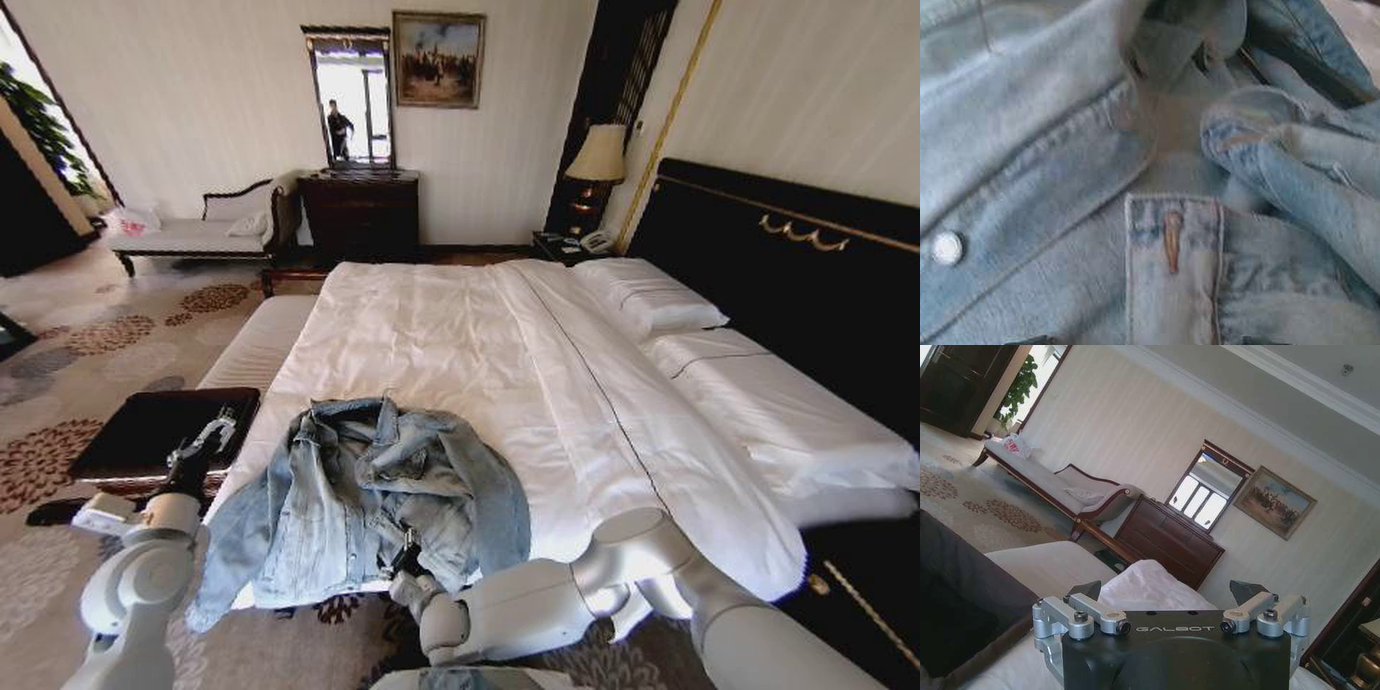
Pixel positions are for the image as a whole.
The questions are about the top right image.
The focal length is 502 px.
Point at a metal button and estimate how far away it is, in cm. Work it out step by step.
Pixel: (949, 247)
Endpoints: (932, 242), (965, 253)
Size in pixels = sqrt((965 - 932)**2 + (253 - 242)**2) = 35 px
Physical size ~ 1.6 cm
Depth = focal length * physical size / size in pixels = 502 * 1.6 / 35 = 22.9 cm
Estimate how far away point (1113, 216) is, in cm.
25.8
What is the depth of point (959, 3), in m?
0.265
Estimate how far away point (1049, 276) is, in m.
0.237
